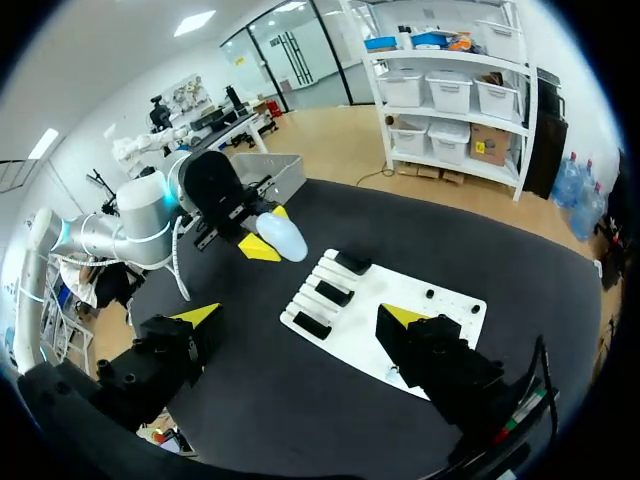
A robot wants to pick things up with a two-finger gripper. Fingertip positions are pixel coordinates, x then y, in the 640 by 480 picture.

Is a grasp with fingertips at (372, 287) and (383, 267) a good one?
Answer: No

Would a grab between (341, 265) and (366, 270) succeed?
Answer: No

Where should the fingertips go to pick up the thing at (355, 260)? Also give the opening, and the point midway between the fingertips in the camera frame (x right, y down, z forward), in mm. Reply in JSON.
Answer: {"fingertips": [[344, 284], [358, 251]], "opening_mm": 66, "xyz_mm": [73, 56, 339]}

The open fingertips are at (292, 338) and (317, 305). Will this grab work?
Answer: Yes

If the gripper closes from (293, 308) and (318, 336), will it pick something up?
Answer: No

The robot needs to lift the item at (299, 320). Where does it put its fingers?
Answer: [[306, 339], [321, 316]]

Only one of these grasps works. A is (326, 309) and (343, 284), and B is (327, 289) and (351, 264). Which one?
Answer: A

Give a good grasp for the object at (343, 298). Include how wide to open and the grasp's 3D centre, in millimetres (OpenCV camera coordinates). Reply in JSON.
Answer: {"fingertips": [[329, 308], [343, 286]], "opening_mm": 42, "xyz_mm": [44, 98, 314]}

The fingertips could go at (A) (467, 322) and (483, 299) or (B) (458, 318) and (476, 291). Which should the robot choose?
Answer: A

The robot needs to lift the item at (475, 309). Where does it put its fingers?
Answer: [[469, 318], [480, 301]]

